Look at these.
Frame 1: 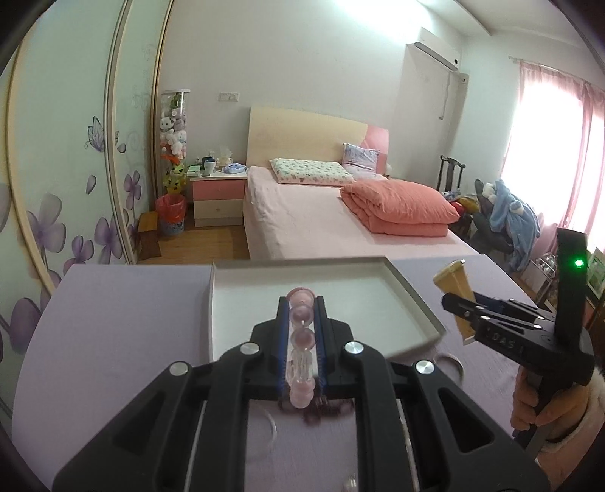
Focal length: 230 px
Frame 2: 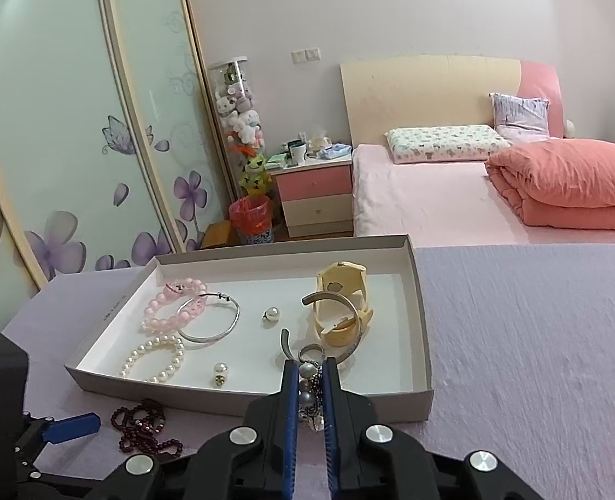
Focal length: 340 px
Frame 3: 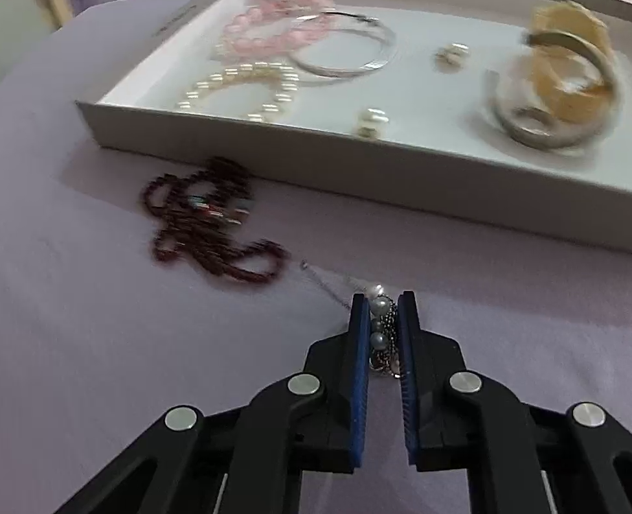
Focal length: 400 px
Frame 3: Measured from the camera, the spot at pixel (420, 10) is 0.8 ft away.
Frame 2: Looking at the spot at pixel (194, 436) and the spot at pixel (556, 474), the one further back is the spot at pixel (194, 436).
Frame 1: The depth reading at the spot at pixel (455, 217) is 4.4 ft.
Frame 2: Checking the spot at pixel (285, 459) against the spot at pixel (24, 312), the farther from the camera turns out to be the spot at pixel (24, 312).
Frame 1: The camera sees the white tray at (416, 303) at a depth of 1.2 ft.
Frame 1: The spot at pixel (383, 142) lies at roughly 7.3 ft from the camera.
